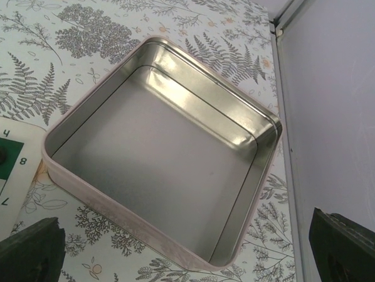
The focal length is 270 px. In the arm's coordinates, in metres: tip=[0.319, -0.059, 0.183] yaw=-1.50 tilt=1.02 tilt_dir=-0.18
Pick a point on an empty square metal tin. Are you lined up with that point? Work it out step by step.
Empty square metal tin: pixel (165, 146)
Spot straight below the gripper: (121, 266)
Gap right in the picture ≈ 0.032 m
Gap up in the picture ≈ 0.123 m
Picture right, in the arm's axes = (cos(yaw), sin(yaw)) = (cos(-1.50), sin(-1.50)) = (0.071, -0.997)
Picture up, in the arm's axes = (-sin(yaw), cos(yaw)) = (0.997, 0.071)
Move = gap right × picture right + gap up × picture up = 0.032 × (0.071, -0.997) + 0.123 × (0.997, 0.071) = (0.125, -0.023) m
Target = tip + move = (0.319, -0.059) + (0.125, -0.023) = (0.444, -0.082) m
Distance to move = √(0.125² + (-0.023)²) = 0.127 m
Lined up (within 0.02 m)? 0.127 ≥ 0.02, so no
